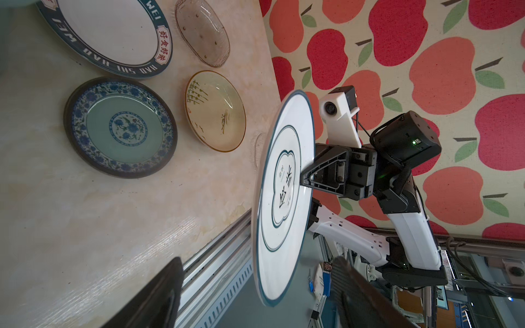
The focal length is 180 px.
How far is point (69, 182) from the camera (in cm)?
24.3
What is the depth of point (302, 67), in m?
0.716
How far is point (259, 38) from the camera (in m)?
0.654
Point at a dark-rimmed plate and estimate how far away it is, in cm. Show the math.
Pixel: (119, 121)
Edges: (89, 164), (151, 90)
Size in the image = √((151 − 89)² + (164 − 90)²) = 97 px
Physical size ≈ 14.7 cm
Distance = focal length × physical size ÷ size in the image = 180 × 14.7 ÷ 97 = 27.3 cm
